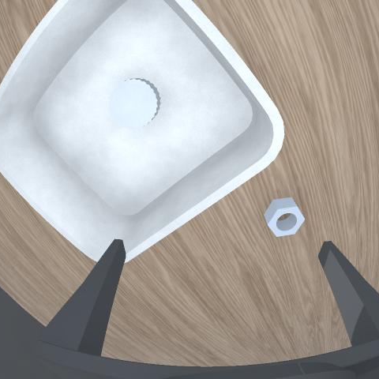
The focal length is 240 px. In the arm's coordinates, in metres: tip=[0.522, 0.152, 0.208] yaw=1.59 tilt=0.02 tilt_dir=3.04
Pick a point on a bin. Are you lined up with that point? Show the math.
Bin: at (109, 161)
Going straight down, the gripper lands at: (215, 160)
Offset right in the image ≈ -0.092 m
Offset up in the image ≈ -0.001 m
Image right, in the arm's axes = (cos(yaw), sin(yaw)) = (cos(1.59), sin(1.59)) = (-0.019, 1.000)
Image up, in the arm's axes = (-sin(yaw), cos(yaw)) = (-1.000, -0.019)
Move = offset right * image right + offset up * image up = -0.092 * (-0.019, 1.000) + (-0.001) * (-1.000, -0.019) = (0.003, -0.092) m
Goal = tip + move = (0.522, 0.152) + (0.003, -0.092) = (0.525, 0.060) m
Length of the move = sqrt(0.003^2 + (-0.092)^2) = 0.092 m
Lined up (within 0.02 m)? 0.092 >= 0.02, so no
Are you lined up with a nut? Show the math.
Nut: at (286, 224)
Going straight down, the gripper lands at: (215, 160)
Offset right in the image ≈ 0.073 m
Offset up in the image ≈ -0.059 m
Image right, in the arm's axes = (cos(yaw), sin(yaw)) = (cos(1.59), sin(1.59)) = (-0.019, 1.000)
Image up, in the arm's axes = (-sin(yaw), cos(yaw)) = (-1.000, -0.019)
Move = offset right * image right + offset up * image up = 0.073 * (-0.019, 1.000) + (-0.059) * (-1.000, -0.019) = (0.058, 0.074) m
Goal = tip + move = (0.522, 0.152) + (0.058, 0.074) = (0.580, 0.226) m
Length of the move = sqrt(0.058^2 + 0.074^2) = 0.094 m
Lined up (within 0.02 m)? 0.094 >= 0.02, so no
